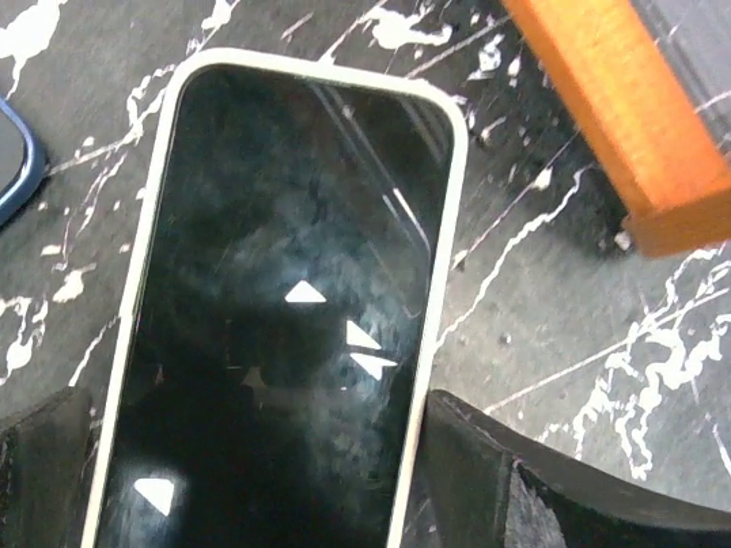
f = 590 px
Report fingertip-to-phone at (294, 248) range. Use inches. Just the number.

1.6

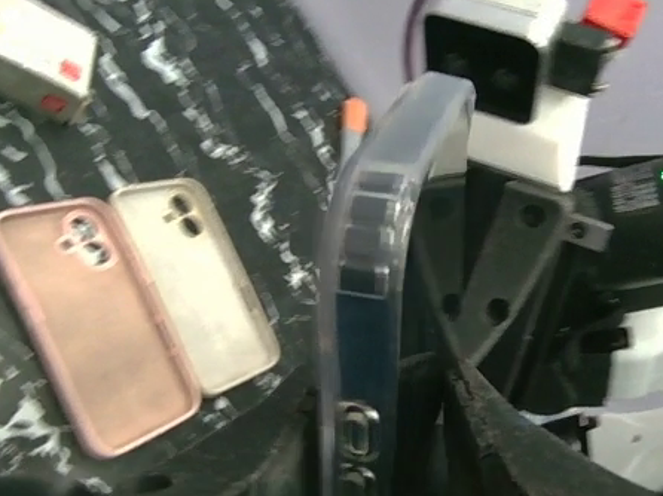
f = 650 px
Report fingertip-to-phone at (75, 276) range. Use inches. Just the number.

11.8

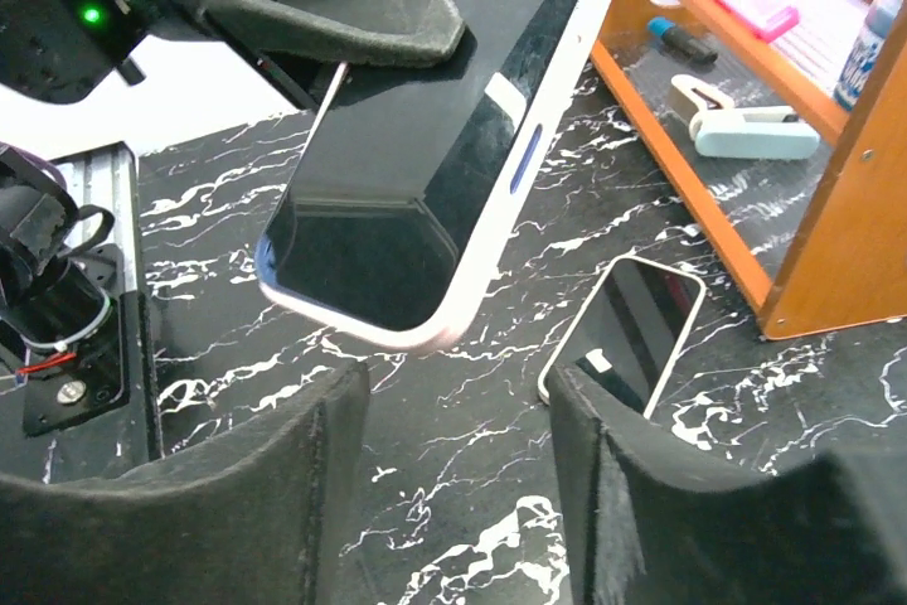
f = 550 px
Report fingertip-to-pink phone case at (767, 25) range. Use inches. Just the number.

13.8

